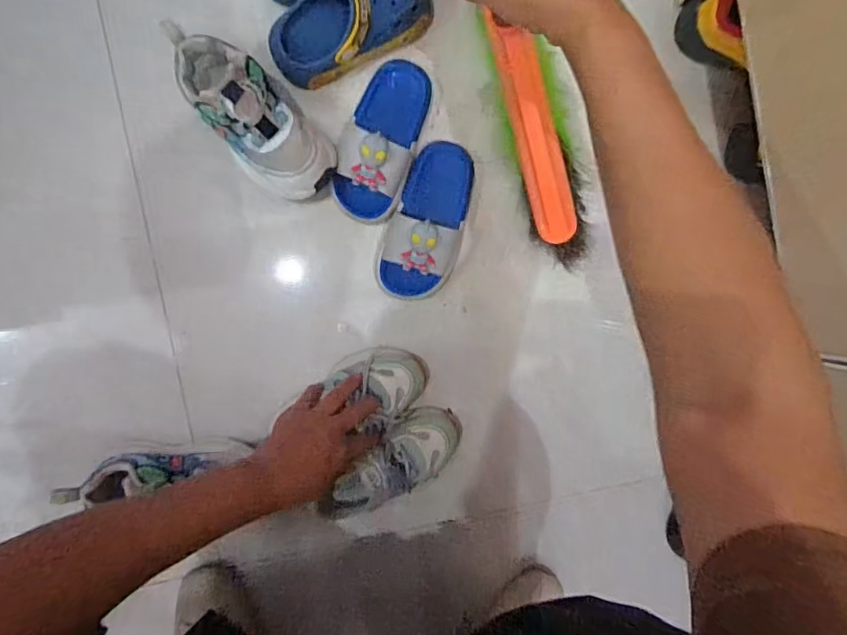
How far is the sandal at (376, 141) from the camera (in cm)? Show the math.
Opposite edges: (408, 60), (351, 217)
Real span parallel to the image plane ≈ 17.8 cm
Span in the image = √((408 - 351)² + (217 - 60)²) = 167 px
Focal length ≈ 510 px
Depth = focal length × real span / span in the image = 510 × 17.8 / 167 = 54.4 cm
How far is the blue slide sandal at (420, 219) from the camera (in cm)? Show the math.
Opposite edges: (455, 143), (403, 299)
Real span parallel to the image plane ≈ 17.6 cm
Span in the image = √((455 - 403)² + (299 - 143)²) = 164 px
Depth = focal length × real span / span in the image = 510 × 17.6 / 164 = 54.7 cm
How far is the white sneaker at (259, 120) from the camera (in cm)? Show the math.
Opposite edges: (164, 20), (313, 196)
Real span parallel to the image plane ≈ 23.5 cm
Span in the image = √((313 - 164)² + (196 - 20)²) = 231 px
Depth = focal length × real span / span in the image = 510 × 23.5 / 231 = 51.9 cm
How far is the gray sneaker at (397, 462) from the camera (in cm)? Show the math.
Opposite edges: (438, 406), (337, 519)
Real span parallel to the image plane ≈ 16.1 cm
Span in the image = √((438 - 337)² + (519 - 406)²) = 152 px
Depth = focal length × real span / span in the image = 510 × 16.1 / 152 = 54.0 cm
